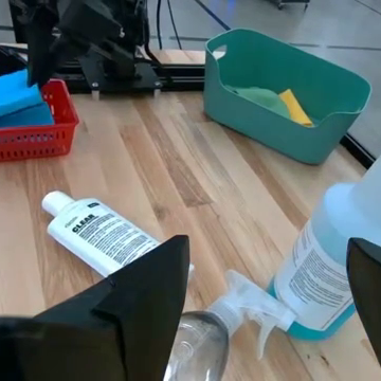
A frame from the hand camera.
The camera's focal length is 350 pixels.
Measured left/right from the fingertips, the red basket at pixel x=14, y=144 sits 28 cm to the left.
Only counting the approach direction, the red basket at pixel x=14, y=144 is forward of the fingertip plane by 31 cm.
